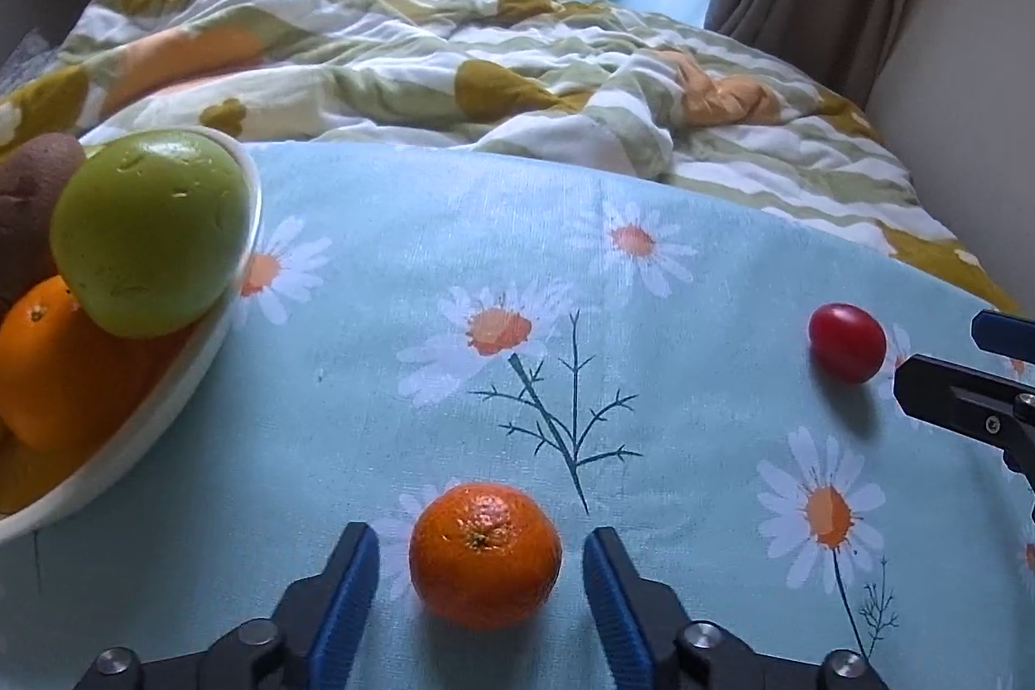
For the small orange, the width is 35 millimetres.
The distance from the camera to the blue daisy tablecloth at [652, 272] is 189 millimetres.
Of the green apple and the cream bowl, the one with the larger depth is the cream bowl.
